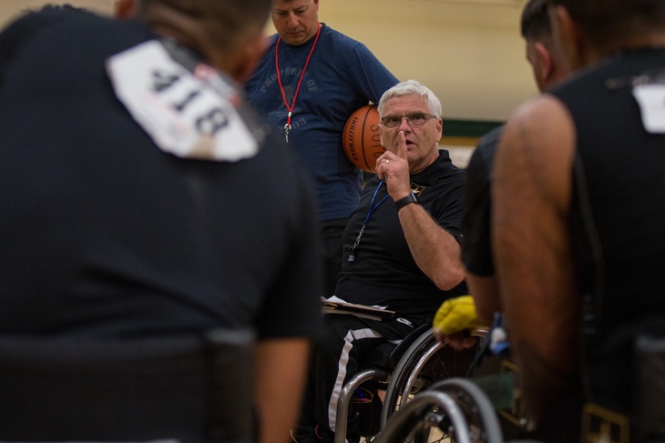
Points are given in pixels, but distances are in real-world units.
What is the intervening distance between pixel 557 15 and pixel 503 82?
7.72 m

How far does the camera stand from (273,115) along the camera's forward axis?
402cm

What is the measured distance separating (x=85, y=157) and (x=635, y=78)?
75cm

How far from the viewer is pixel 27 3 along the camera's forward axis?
7475 mm

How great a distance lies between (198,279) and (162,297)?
0.16ft

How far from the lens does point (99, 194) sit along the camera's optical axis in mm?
1163

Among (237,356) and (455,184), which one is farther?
(455,184)

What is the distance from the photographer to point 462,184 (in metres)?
3.36

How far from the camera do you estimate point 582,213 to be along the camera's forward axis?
1.37 metres

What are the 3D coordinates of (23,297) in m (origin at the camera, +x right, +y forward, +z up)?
(-0.35, 1.14, -0.09)

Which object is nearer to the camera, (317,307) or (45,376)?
(45,376)

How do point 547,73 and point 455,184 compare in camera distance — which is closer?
point 547,73

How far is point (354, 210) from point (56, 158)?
271 centimetres

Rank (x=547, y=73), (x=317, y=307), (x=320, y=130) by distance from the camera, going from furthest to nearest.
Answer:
(x=320, y=130), (x=547, y=73), (x=317, y=307)

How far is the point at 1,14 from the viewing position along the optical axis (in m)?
7.53

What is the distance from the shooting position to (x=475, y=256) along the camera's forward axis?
73.0 inches

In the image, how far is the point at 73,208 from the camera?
115 cm

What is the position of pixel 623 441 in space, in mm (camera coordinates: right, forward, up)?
(372, 1303, -282)

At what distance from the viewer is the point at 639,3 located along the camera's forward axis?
4.78ft

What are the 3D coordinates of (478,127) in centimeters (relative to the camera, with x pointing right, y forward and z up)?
(129, 892, 83)

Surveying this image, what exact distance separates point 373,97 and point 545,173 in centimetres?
260

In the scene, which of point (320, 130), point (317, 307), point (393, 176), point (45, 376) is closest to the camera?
point (45, 376)

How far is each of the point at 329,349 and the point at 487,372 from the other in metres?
1.31
